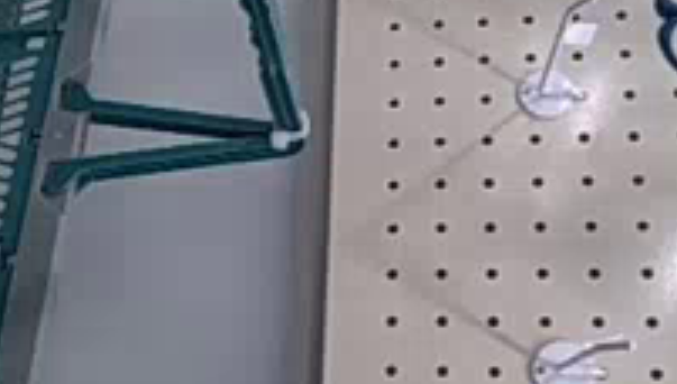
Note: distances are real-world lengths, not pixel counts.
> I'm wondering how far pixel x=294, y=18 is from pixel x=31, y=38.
Close to 0.215 meters.
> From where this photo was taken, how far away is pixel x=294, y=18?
0.553 meters from the camera.
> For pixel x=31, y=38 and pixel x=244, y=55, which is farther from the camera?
It would be pixel x=244, y=55.
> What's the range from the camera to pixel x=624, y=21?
It's 0.488 meters away.
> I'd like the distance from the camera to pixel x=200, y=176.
Depth: 0.509 meters.
